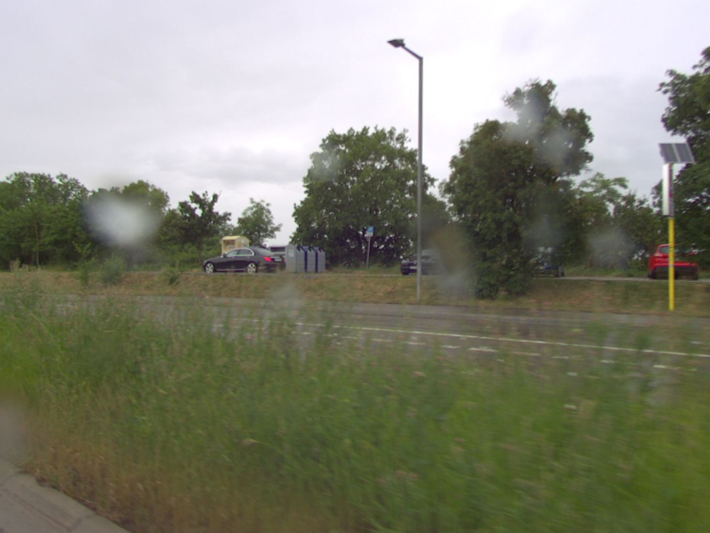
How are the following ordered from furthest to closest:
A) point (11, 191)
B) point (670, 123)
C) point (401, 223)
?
point (11, 191), point (401, 223), point (670, 123)

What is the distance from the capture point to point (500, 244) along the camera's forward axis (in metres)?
17.5

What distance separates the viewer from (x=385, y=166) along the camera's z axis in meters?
37.4

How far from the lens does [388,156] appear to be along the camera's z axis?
1435 inches

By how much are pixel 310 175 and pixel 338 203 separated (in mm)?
3756

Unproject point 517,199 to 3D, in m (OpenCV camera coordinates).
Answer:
(4.96, -2.00, 16.97)

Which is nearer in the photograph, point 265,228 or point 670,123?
point 670,123

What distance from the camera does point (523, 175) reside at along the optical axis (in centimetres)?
1671

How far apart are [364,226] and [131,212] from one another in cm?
1627

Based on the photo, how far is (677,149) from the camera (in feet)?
46.1

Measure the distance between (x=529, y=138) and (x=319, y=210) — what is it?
2145 centimetres

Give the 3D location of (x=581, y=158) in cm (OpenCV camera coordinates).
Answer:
(655, -303, 1607)

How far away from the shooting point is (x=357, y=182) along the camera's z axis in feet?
127

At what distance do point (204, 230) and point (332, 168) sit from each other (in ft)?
30.5

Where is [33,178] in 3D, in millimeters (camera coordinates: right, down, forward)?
(-42257, -11232, 71232)

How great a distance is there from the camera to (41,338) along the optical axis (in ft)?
23.8

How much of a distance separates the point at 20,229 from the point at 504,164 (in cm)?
4174

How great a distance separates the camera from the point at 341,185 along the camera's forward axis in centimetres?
3588

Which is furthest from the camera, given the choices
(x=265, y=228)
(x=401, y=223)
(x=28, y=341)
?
(x=265, y=228)

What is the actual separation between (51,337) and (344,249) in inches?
1267

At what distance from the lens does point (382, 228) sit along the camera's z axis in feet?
119

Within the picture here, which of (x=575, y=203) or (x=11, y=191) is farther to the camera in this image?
(x=11, y=191)

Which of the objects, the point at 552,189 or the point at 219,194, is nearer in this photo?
the point at 552,189
